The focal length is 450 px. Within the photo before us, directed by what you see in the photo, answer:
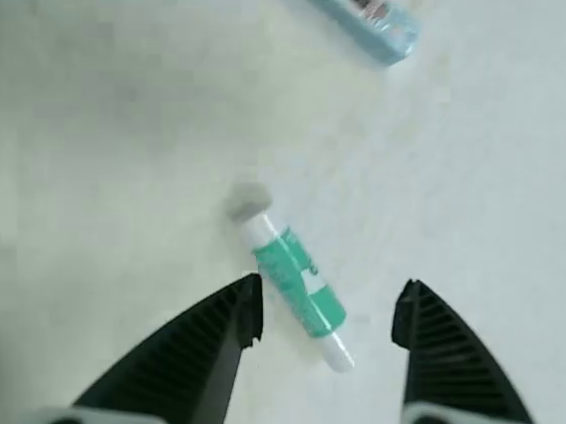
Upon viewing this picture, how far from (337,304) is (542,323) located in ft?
0.44

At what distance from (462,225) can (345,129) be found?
0.279 feet

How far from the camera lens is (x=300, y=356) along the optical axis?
0.762 ft

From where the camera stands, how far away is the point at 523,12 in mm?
242

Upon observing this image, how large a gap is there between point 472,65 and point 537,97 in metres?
0.04

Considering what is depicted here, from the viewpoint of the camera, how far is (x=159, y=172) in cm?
20.5

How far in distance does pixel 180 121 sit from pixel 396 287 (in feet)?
0.46

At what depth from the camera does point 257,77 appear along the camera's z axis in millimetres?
211

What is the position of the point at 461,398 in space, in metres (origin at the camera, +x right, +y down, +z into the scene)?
(0.033, 0.035, 0.084)

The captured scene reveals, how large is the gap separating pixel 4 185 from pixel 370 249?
6.80 inches

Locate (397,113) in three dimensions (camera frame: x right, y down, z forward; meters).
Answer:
(0.058, -0.050, 0.230)

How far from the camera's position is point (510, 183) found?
0.25 meters

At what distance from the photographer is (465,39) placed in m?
0.23

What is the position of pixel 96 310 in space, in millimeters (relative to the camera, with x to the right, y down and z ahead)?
(-84, 45, 206)

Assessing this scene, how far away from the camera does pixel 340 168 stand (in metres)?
0.23

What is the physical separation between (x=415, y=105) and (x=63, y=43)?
16.6 centimetres

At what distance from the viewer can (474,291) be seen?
0.835 ft

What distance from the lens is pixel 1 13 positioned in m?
0.18
